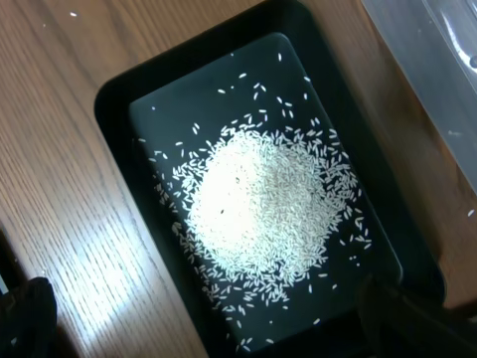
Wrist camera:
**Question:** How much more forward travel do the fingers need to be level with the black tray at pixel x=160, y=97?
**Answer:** 21.9cm.

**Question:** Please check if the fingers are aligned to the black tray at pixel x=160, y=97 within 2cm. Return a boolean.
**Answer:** False

